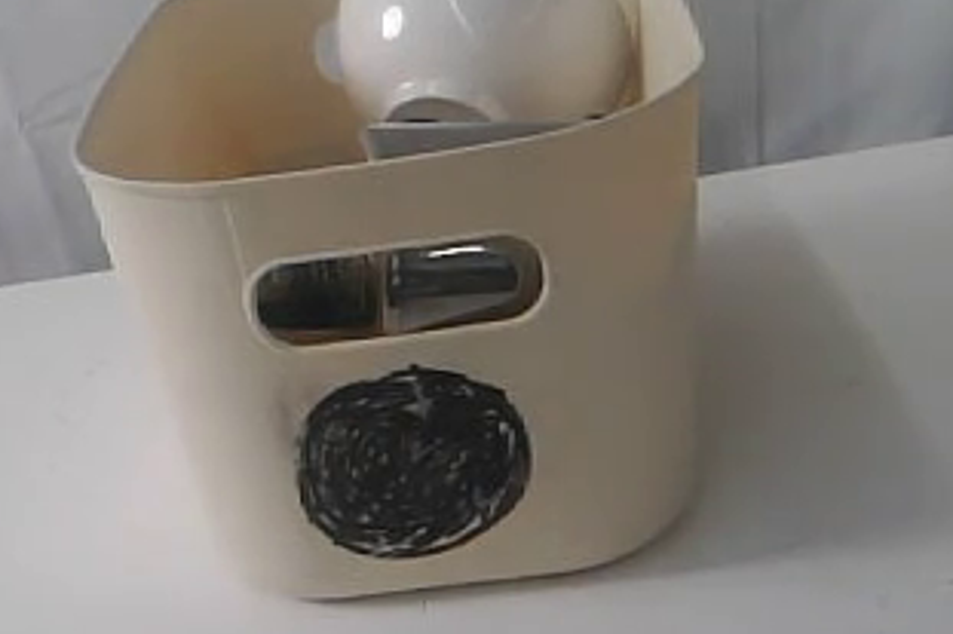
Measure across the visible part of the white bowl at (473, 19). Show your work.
Physical size ≈ 10.2 cm
Opposite edges: (338, 18), (623, 18)
Size in the image = 623 − 338 = 285 px
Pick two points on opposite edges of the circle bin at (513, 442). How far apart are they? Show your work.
Physical size ≈ 15.3 cm
Opposite edges: (138, 309), (692, 224)
Size in the image = √((692 − 138)² + (309 − 224)²) = 560 px
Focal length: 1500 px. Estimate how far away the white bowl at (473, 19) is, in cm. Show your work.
Depth = focal length × physical size / size in the image = 1500 × 10.2 / 285 = 53.7 cm
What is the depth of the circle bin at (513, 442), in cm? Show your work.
Depth = focal length × physical size / size in the image = 1500 × 15.3 / 560 = 41.0 cm
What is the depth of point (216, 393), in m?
0.418
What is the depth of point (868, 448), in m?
0.489
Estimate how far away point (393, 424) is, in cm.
41.6
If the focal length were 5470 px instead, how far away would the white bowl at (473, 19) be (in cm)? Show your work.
Depth = focal length × physical size / size in the image = 5470 × 10.2 / 285 = 195.8 cm
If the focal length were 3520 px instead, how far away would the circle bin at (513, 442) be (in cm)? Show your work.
Depth = focal length × physical size / size in the image = 3520 × 15.3 / 560 = 96.2 cm
